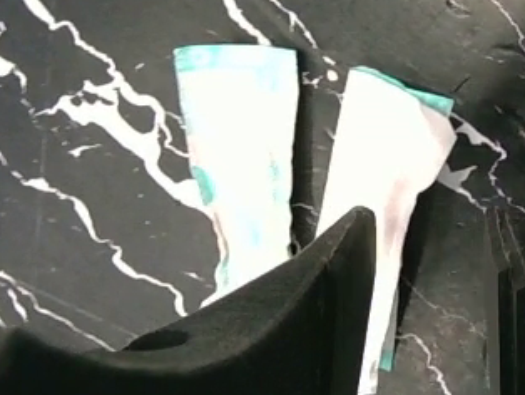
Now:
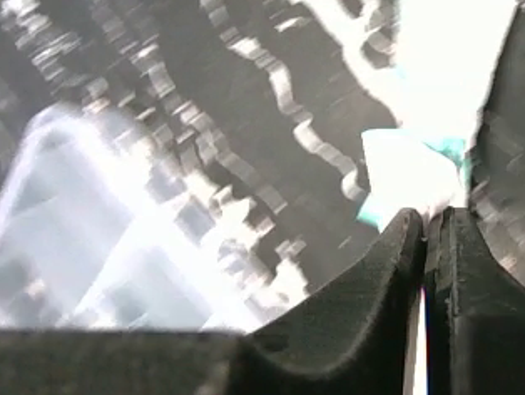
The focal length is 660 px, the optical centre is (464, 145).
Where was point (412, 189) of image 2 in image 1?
hidden
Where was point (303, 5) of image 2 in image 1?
[93, 126]
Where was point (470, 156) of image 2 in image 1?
[291, 249]
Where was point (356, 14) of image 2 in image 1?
[149, 125]
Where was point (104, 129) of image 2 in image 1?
out of view
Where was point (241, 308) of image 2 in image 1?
out of view
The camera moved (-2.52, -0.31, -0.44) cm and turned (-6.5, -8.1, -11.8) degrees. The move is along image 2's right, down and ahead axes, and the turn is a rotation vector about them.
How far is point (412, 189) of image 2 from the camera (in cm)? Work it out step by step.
Match in image 1: hidden, so can't triangulate
Depth by eye ~ 19.2 cm
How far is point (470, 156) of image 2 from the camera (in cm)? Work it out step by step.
Match in image 1: (291, 249)
Lens distortion: small
Corrected for the turn = (291, 249) rotated by (6.5, 8.1, 11.8) degrees = (379, 145)
Disparity in x = 379 - 470 = -91 px
Pixels from centre = 379 - 464 = -85 px
Depth = (focal length * move right - pixels from centre * move ahead) / disparity = (660 * (-2.52) - (-85) * (-0.44)) / (-91) = (-1663.2 - 37.4) / (-91) = -1700.6 / (-91) = 18.7 cm
